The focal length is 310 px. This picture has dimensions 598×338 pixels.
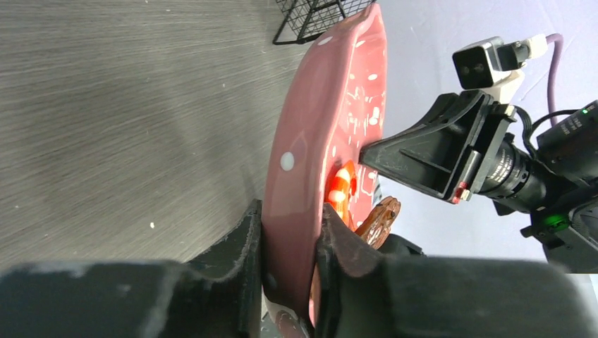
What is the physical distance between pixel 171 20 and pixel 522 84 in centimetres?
59.6

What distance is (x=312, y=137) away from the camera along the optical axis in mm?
106

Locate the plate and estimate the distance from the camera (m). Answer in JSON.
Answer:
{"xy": [317, 127], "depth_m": 0.106}

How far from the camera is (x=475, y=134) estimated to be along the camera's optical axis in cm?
26.3

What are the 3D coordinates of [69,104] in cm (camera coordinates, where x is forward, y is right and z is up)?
(22.3, -17.0, 4.8)

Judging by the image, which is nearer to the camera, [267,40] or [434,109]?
[434,109]

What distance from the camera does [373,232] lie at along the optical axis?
169mm

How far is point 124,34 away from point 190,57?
6.7cm

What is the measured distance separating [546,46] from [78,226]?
1.361 ft

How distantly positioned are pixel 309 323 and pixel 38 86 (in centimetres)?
23.8

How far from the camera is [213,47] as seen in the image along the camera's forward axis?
34.2 cm

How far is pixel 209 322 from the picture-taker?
5.1cm

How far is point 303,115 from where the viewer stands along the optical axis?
0.362 feet

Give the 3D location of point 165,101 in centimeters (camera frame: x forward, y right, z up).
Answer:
(29.0, -12.7, 6.5)

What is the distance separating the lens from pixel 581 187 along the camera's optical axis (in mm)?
279

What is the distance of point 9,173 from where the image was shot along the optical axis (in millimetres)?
195

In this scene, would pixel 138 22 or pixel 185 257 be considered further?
pixel 185 257

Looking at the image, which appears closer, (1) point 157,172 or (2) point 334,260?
(2) point 334,260
